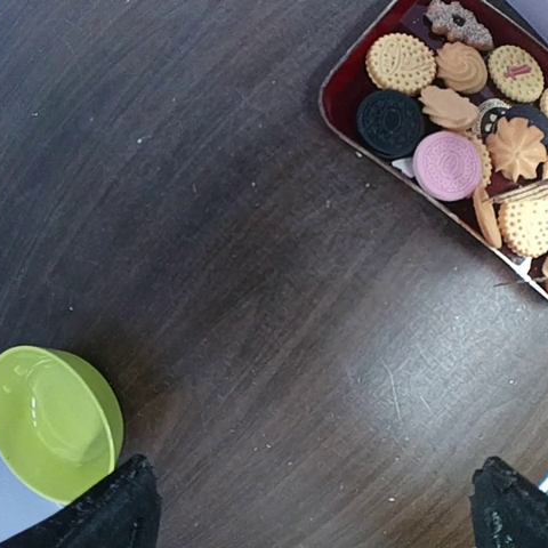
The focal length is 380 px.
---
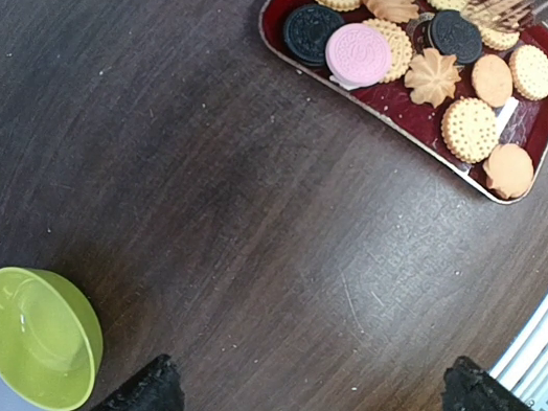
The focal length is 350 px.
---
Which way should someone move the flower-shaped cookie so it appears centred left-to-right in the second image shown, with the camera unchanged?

left

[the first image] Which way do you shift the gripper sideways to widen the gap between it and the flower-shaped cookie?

left

